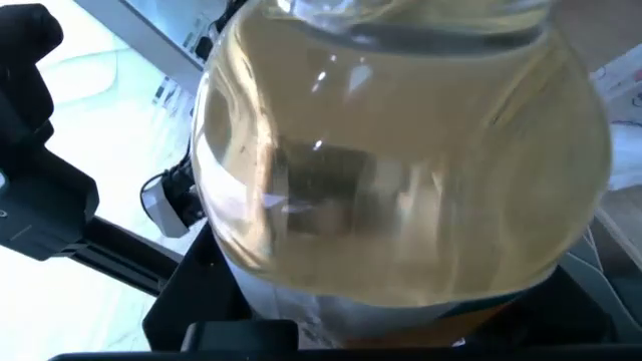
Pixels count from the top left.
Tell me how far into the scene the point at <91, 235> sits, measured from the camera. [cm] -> 29.6
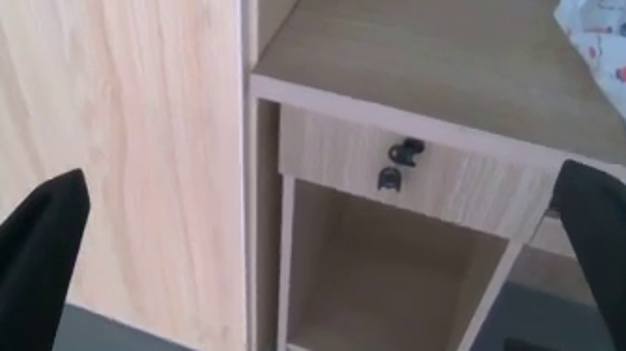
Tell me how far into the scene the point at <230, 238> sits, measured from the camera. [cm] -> 81.3
